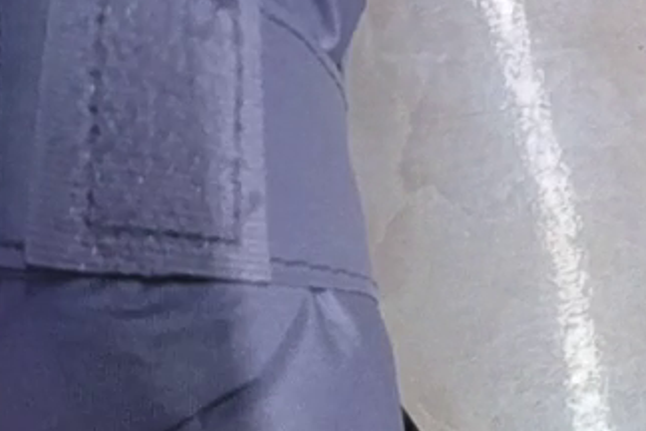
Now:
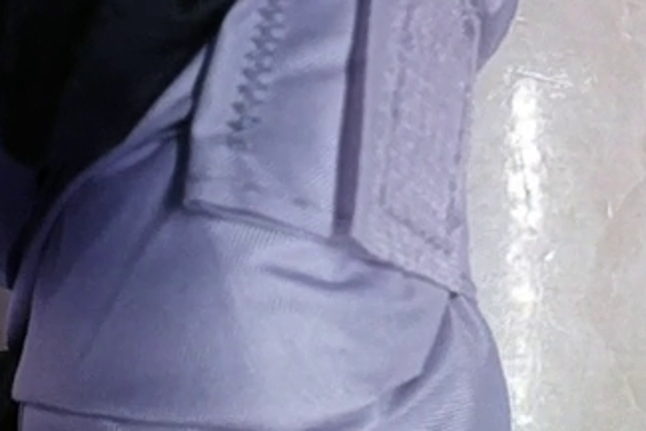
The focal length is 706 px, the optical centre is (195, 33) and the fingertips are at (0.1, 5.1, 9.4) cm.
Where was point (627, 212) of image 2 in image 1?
[392, 240]
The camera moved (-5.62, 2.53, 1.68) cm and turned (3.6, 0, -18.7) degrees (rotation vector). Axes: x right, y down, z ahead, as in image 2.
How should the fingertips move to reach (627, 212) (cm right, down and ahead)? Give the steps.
In image 1: (392, 240)
Lens distortion: too large to triangulate
Depth ≈ 10.7 cm
Right of the camera ≈ 7.7 cm
Down from the camera ≈ 3.2 cm
From the fingertips = (right, down, depth) − fingertips = (7.7, 3.2, 10.7) − (0.1, 5.1, 9.4) = (7.6, -1.9, 1.3) cm
Between the fingers? no
